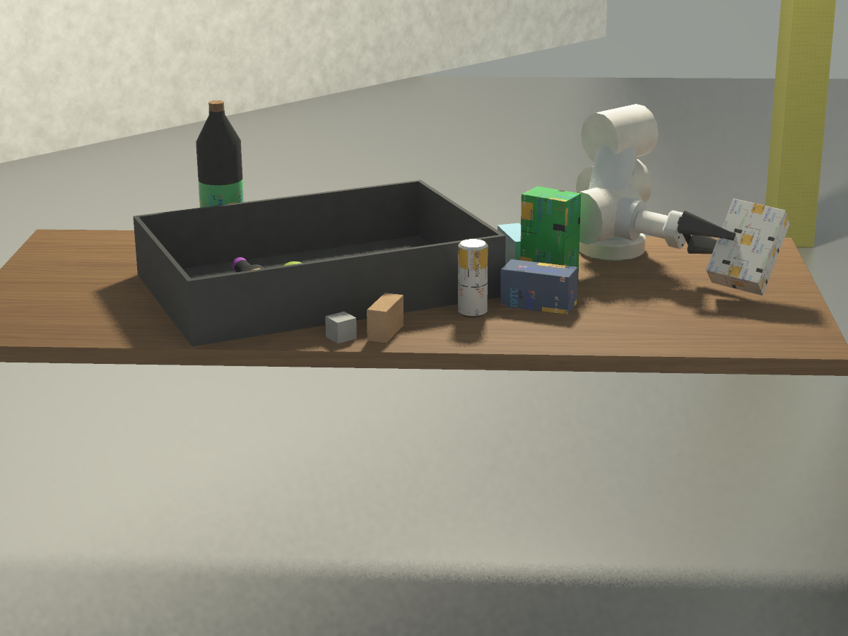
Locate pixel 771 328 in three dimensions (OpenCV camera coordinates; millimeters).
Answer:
(613, 19, 2739)

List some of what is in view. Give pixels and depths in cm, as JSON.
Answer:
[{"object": "block", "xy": [340, 327], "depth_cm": 268.1}]

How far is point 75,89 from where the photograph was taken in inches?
244.15

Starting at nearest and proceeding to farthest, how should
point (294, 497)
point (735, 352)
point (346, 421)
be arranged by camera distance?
point (735, 352), point (294, 497), point (346, 421)

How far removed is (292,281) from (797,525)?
1.309m

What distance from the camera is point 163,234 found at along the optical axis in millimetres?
3006

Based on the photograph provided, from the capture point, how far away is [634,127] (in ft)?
9.835

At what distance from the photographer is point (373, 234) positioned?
125.45 inches

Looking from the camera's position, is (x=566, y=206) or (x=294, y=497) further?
(x=294, y=497)

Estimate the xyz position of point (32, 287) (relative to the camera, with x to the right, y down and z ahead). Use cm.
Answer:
(-74.7, -5.7, 295.7)

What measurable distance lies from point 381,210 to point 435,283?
0.395 meters

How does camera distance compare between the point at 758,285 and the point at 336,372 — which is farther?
the point at 336,372

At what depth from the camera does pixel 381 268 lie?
9.103 feet

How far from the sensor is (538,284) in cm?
280.8

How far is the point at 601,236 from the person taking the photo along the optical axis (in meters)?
2.939

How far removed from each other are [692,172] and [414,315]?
327.9 cm

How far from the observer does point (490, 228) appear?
289.3cm

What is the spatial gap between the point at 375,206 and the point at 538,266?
18.46 inches
